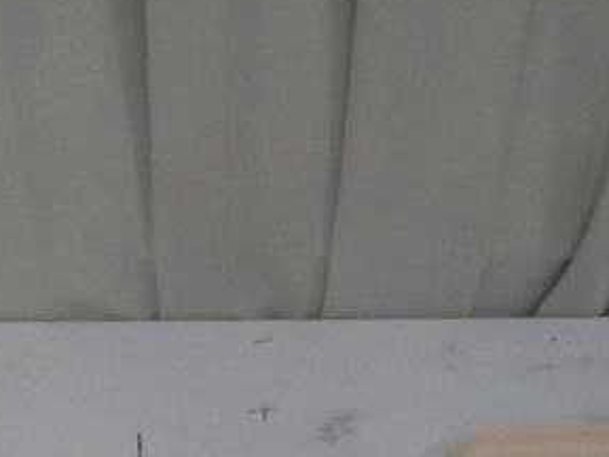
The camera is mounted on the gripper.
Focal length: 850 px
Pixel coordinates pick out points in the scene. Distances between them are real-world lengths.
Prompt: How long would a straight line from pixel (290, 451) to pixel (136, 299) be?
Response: Approximately 0.171 m.

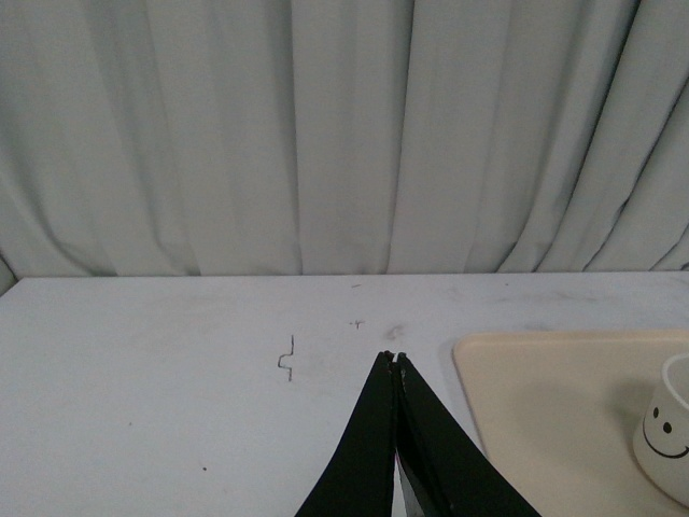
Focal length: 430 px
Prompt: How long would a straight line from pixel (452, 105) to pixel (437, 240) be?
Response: Approximately 0.177 m.

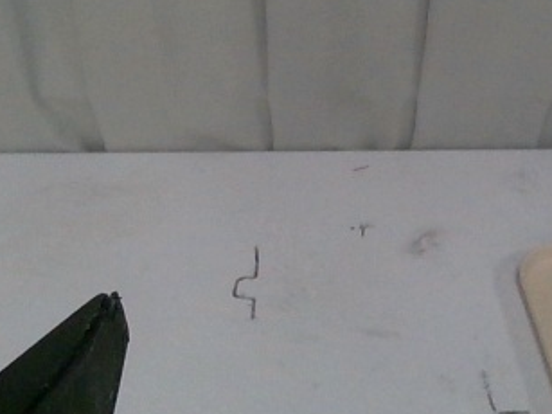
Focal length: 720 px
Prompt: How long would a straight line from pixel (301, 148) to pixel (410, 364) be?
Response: Approximately 0.239 m.

